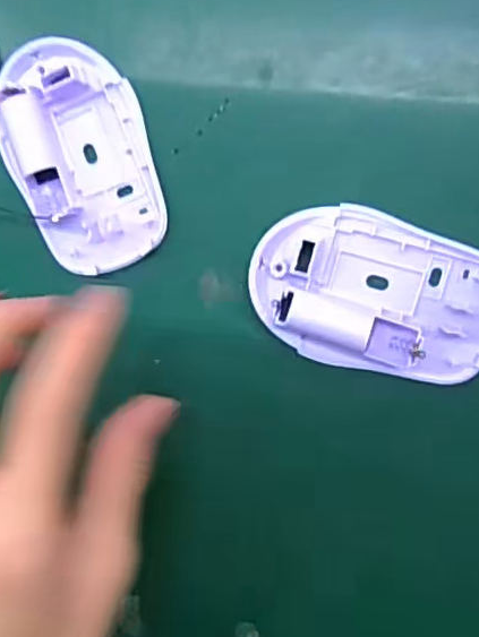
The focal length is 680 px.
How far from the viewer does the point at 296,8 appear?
0.264m

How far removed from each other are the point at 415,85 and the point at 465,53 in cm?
2.1

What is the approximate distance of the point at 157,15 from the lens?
26.9cm

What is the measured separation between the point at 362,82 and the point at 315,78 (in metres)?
0.019

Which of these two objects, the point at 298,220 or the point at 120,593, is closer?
the point at 120,593

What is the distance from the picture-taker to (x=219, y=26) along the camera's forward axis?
0.880 ft

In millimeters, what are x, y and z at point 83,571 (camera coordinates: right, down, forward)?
(-53, 84, 229)

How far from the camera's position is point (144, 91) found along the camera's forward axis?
0.888 ft

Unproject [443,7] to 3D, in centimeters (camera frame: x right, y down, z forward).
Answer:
(7.8, -12.0, 25.7)

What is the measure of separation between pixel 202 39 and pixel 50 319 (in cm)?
13.2

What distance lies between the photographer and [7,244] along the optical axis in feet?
0.949

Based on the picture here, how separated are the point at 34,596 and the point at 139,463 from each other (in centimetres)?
5.6

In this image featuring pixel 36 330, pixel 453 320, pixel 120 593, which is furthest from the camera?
pixel 453 320

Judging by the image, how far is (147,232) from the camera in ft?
0.920

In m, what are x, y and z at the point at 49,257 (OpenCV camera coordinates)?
(-0.083, -0.027, 0.286)

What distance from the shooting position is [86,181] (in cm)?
28.1

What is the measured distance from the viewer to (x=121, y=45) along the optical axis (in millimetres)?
270

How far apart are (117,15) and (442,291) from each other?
0.571ft

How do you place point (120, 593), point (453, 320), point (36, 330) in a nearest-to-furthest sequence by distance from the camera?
1. point (36, 330)
2. point (120, 593)
3. point (453, 320)

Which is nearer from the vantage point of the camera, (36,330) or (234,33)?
(36,330)

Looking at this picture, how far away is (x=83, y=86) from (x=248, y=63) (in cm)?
6.9

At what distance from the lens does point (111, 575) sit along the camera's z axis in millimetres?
240
